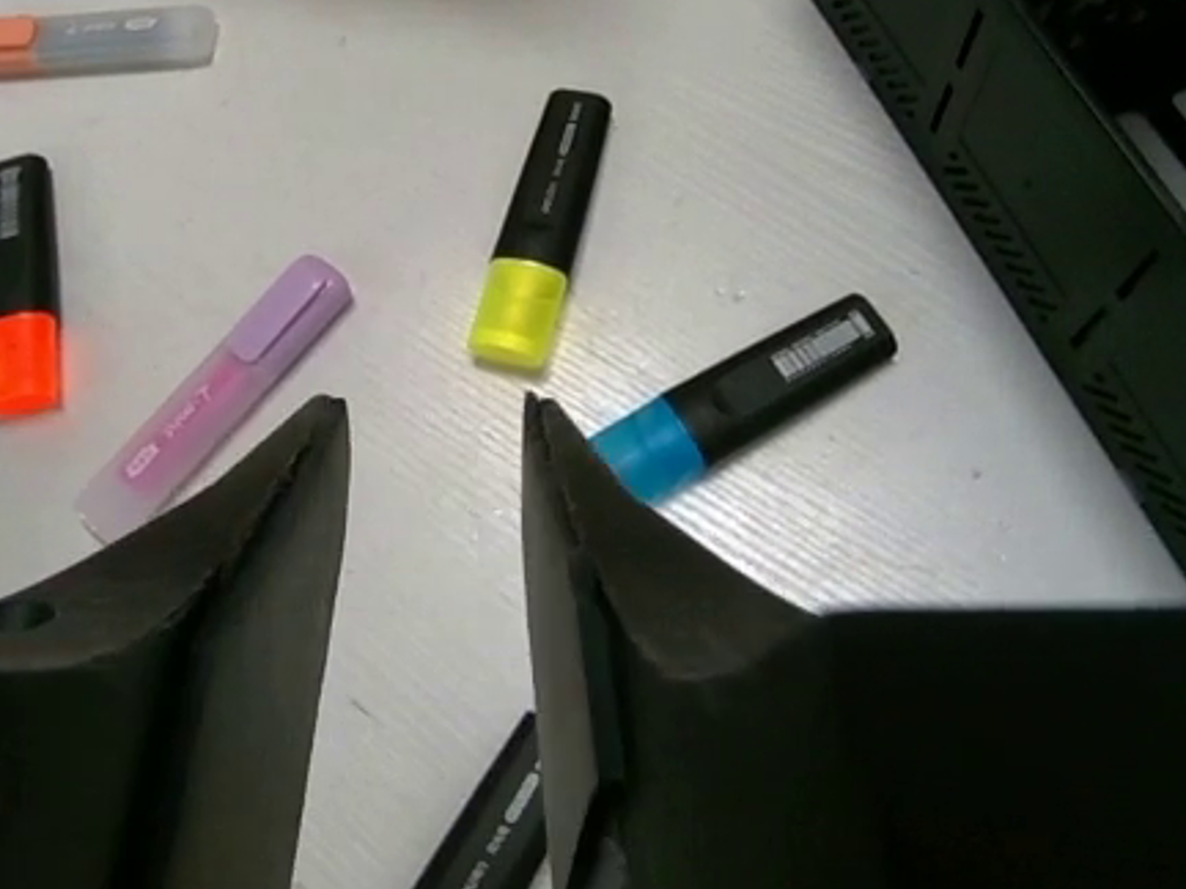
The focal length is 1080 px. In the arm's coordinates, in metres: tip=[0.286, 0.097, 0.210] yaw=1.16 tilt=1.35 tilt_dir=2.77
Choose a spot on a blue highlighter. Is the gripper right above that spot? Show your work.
Blue highlighter: at (701, 423)
Where the gripper would land: (558, 648)
Offset right in the picture ≈ 0.046 m
Offset up in the picture ≈ 0.064 m
Picture right, in the arm's axes = (cos(yaw), sin(yaw)) = (cos(1.16), sin(1.16)) = (0.399, 0.917)
Picture up, in the arm's axes = (-sin(yaw), cos(yaw)) = (-0.917, 0.399)
Move = offset right × picture right + offset up × picture up = 0.046 × (0.399, 0.917) + 0.064 × (-0.917, 0.399) = (-0.040, 0.068) m
New position = tip + move = (0.286, 0.097) + (-0.040, 0.068) = (0.246, 0.165) m
Length of the move = √((-0.040)² + 0.068²) = 0.079 m
Lined up (within 0.02 m)? 0.079 ≥ 0.02, so no
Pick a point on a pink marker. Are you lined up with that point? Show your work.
Pink marker: at (297, 308)
Where the gripper would land: (558, 648)
Offset right in the picture ≈ -0.085 m
Offset up in the picture ≈ 0.111 m
Picture right, in the arm's axes = (cos(yaw), sin(yaw)) = (cos(1.16), sin(1.16)) = (0.399, 0.917)
Picture up, in the arm's axes = (-sin(yaw), cos(yaw)) = (-0.917, 0.399)
Move = offset right × picture right + offset up × picture up = -0.085 × (0.399, 0.917) + 0.111 × (-0.917, 0.399) = (-0.136, -0.034) m
New position = tip + move = (0.286, 0.097) + (-0.136, -0.034) = (0.150, 0.063) m
Length of the move = √((-0.136)² + (-0.034)²) = 0.140 m
Lined up (within 0.02 m)? 0.140 ≥ 0.02, so no
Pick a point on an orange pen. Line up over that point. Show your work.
Orange pen: at (23, 303)
Where the gripper would land: (558, 648)
Offset right in the picture ≈ -0.189 m
Offset up in the picture ≈ 0.119 m
Picture right, in the arm's axes = (cos(yaw), sin(yaw)) = (cos(1.16), sin(1.16)) = (0.399, 0.917)
Picture up, in the arm's axes = (-sin(yaw), cos(yaw)) = (-0.917, 0.399)
Move = offset right × picture right + offset up × picture up = -0.189 × (0.399, 0.917) + 0.119 × (-0.917, 0.399) = (-0.185, -0.126) m
New position = tip + move = (0.286, 0.097) + (-0.185, -0.126) = (0.101, -0.029) m
Length of the move = √((-0.185)² + (-0.126)²) = 0.224 m
Lined up before the move (within 0.02 m)? 0.224 ≥ 0.02, so no
